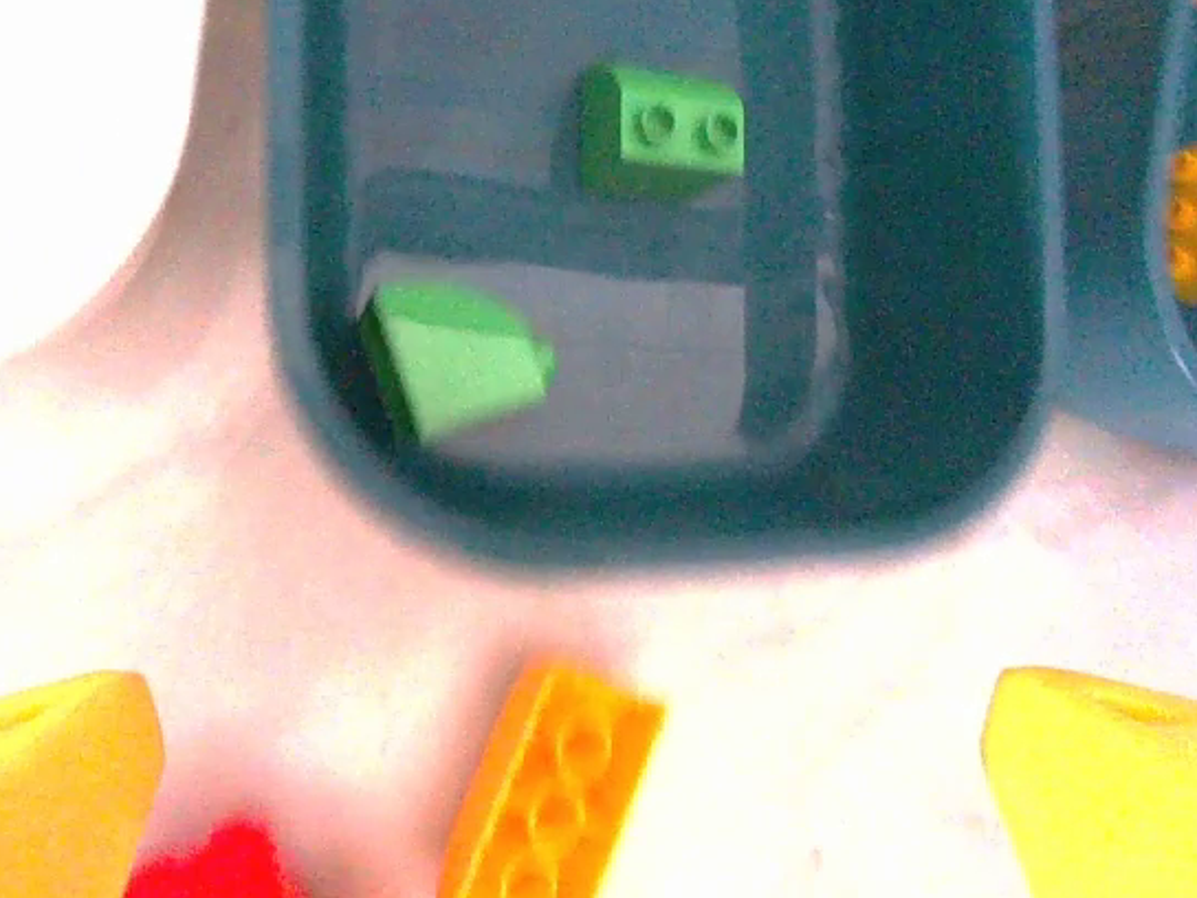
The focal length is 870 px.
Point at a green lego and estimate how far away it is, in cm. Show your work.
Pixel: (661, 133)
Endpoints: (581, 130), (742, 130)
Apparent span = 742 - 581 = 161 px
Real span: about 3.9 cm
Depth = focal length * real span / apparent span = 870 * 3.9 / 161 = 21.1 cm
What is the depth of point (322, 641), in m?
0.199
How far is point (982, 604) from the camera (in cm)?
25.7
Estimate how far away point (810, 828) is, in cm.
23.4
